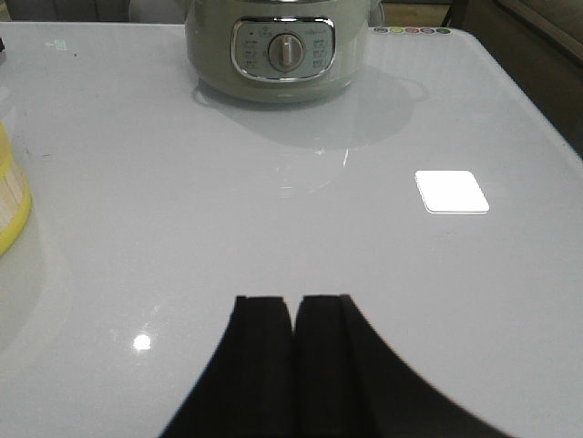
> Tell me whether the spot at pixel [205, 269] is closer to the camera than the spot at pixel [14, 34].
Yes.
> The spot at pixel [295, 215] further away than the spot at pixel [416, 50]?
No.
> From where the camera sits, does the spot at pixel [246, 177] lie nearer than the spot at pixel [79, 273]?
No.
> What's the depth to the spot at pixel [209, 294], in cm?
About 36.4 cm.
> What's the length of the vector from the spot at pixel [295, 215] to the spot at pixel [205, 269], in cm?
About 10.5 cm.
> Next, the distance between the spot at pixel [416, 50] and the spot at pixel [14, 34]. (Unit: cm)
About 66.0 cm.
